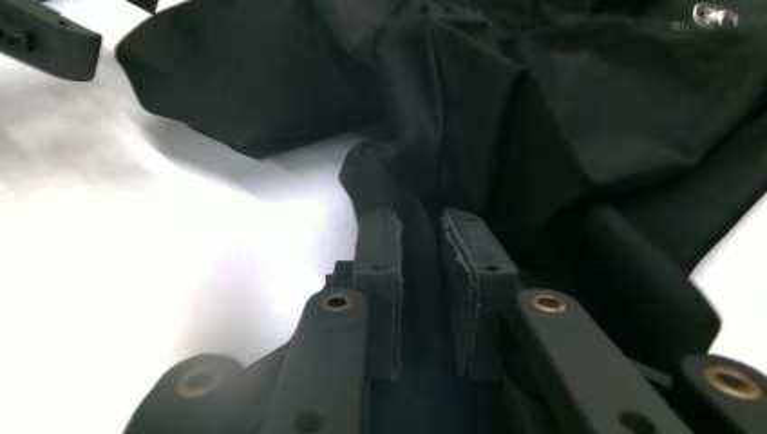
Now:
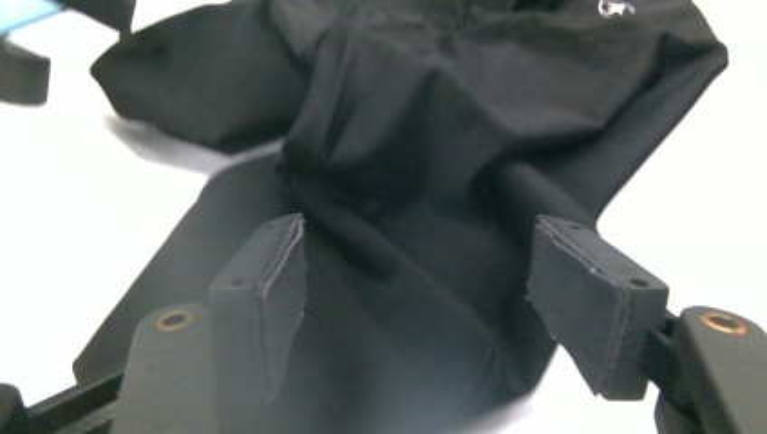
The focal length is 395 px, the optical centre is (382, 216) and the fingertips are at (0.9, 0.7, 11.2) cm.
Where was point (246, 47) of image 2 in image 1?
[286, 37]
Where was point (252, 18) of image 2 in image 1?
[293, 4]
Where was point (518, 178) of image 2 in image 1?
[597, 218]
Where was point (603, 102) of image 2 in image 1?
[698, 134]
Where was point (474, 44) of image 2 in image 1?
[544, 50]
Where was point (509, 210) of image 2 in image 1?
[583, 257]
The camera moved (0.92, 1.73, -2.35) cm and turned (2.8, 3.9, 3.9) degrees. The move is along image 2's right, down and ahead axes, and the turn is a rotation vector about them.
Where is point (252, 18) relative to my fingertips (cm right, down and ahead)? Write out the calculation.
In image 1: (293, 4)
Lens distortion: small
With the camera's turn undone = (293, 4) rotated by (-2.8, -3.9, -3.9) degrees = (253, 32)
Disparity in y = 32 - 18 = 14 px
Pixels from centre = 32 - 216 = -184 px
Depth = (focal length * move down - pixels from centre * move ahead) / disparity = (395 * 1.73 - (-184) * (-2.35)) / 14 = (683.35 - 432.4) / 14 = 250.95 / 14 = 17.9 cm
Right of the camera = (x - centre x) * depth / focal length = (252 - 382) * 17.9 / 395 = -5.9 cm
Down from the camera = (y - centre y) * depth / focal length = (18 - 216) * 17.9 / 395 = -9.0 cm
Offset = (right, down, depth) - fingertips = (-5.9, -9.0, 17.9) - (0.9, 0.7, 11.2) = (-6.8, -9.7, 6.7) cm
Between the fingers? no
